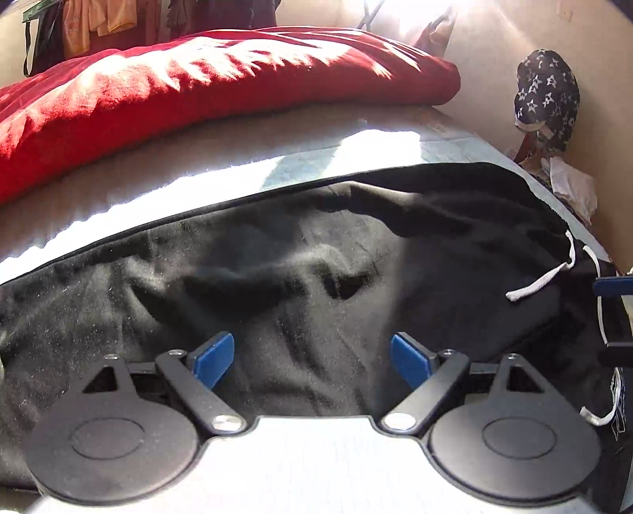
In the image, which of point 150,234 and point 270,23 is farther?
point 270,23

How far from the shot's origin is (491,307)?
0.227m

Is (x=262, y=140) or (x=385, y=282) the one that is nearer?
(x=385, y=282)

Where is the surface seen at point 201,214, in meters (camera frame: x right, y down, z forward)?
(-0.099, -0.046, 0.244)

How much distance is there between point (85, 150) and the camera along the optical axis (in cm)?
26.1

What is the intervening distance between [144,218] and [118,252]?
0.156 ft

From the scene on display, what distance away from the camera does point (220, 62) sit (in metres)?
0.353

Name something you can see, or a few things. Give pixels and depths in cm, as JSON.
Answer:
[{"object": "black cloth", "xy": [317, 257], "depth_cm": 23.9}, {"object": "drawstring", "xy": [538, 283], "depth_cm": 24.0}]

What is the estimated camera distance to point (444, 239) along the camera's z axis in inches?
11.00

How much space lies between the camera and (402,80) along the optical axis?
1.815 ft

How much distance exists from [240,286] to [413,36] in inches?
83.40

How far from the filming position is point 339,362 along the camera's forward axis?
7.09 inches

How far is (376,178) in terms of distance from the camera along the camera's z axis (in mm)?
322

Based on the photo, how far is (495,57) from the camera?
1061 millimetres

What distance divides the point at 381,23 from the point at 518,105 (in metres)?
1.400

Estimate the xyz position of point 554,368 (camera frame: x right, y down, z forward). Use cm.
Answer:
(22.0, 9.3, 19.0)

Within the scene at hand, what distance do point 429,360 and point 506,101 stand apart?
1706mm

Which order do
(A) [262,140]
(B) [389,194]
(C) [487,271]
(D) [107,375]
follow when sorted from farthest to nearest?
(A) [262,140]
(B) [389,194]
(C) [487,271]
(D) [107,375]
